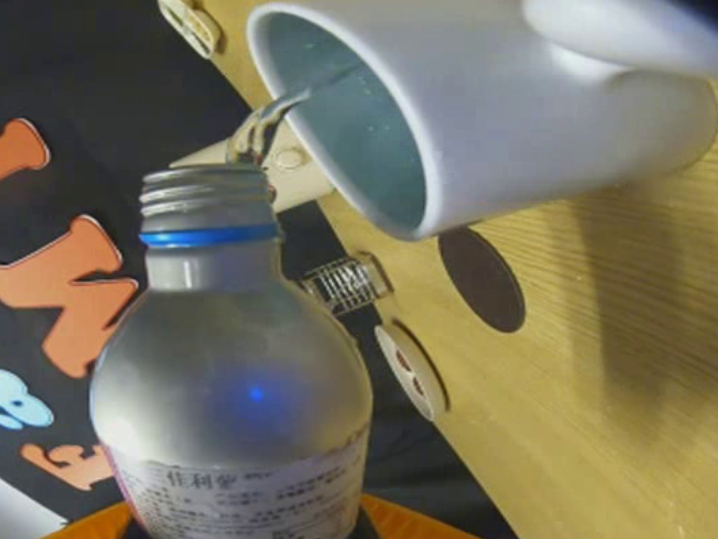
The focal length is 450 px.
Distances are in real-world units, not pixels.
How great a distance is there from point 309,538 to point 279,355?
55 millimetres

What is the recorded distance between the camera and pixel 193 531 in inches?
3.08

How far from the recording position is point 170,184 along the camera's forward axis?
0.276 ft

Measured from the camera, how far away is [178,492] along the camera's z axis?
0.074m

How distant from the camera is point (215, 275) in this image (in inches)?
3.40

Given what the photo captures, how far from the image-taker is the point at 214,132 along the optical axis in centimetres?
66.1

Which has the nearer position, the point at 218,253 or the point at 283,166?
the point at 218,253

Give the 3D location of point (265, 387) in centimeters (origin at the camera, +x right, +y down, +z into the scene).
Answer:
(-1.7, 2.5, 7.9)

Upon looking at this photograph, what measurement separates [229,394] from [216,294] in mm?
23

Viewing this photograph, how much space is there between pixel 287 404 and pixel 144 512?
50mm

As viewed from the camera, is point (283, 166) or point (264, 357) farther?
point (283, 166)

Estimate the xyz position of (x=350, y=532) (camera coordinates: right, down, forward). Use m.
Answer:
(0.002, 0.085, 0.107)

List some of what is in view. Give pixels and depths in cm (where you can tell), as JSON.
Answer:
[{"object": "bottle", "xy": [233, 406], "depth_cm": 7.6}, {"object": "wooden worktop", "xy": [661, 380]}, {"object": "dark round disc", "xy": [482, 281]}, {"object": "cup", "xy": [484, 115]}]

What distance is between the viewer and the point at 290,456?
0.079 m

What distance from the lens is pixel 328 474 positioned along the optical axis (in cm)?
8.6

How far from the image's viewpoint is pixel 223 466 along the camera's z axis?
7.3 cm

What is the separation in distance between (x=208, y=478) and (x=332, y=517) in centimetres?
3.8
